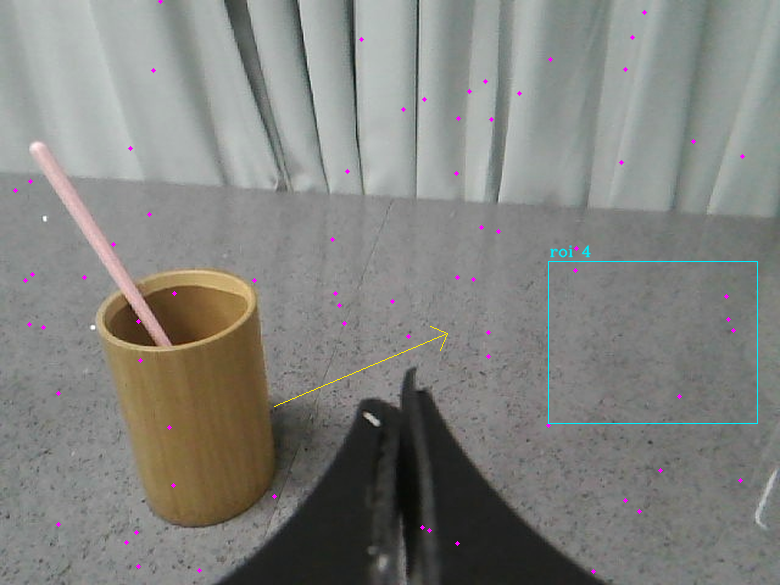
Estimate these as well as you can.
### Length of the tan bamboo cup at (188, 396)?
14.9 cm

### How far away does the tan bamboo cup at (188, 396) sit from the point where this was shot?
30.8 cm

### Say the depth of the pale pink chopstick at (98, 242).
32.3 cm

